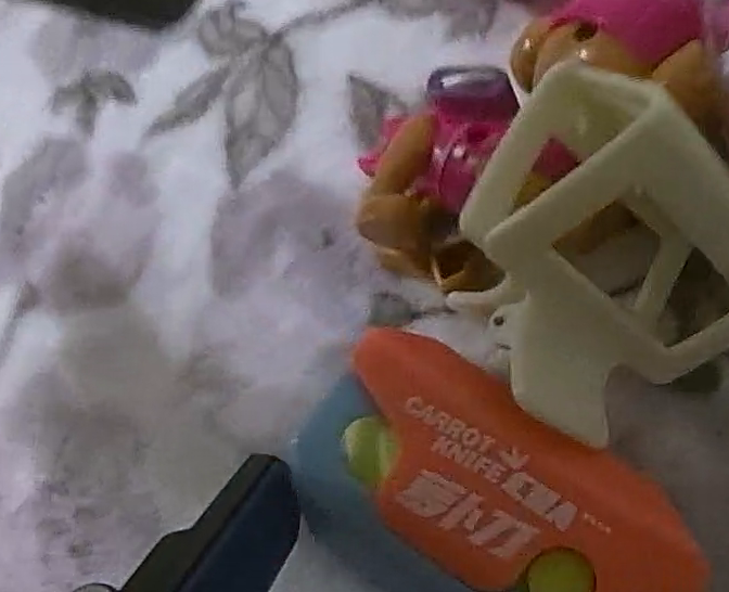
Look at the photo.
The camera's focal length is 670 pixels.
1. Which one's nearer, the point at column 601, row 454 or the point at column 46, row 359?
point at column 601, row 454
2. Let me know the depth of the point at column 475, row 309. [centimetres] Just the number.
13.0
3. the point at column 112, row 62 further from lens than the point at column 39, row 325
Yes.
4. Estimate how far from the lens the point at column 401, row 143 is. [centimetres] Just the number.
12.9
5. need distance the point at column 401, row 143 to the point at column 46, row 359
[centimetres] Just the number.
10.5
